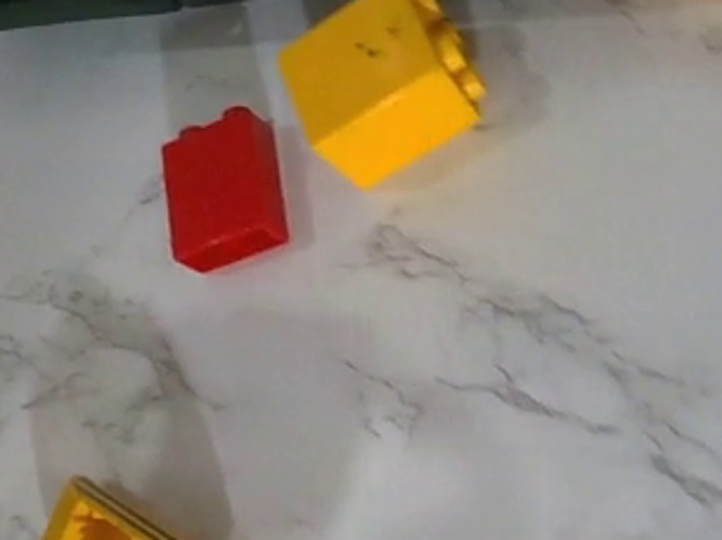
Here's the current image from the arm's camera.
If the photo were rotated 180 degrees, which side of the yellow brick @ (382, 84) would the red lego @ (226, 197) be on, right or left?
right

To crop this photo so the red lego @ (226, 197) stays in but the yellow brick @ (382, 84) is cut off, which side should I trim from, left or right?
right

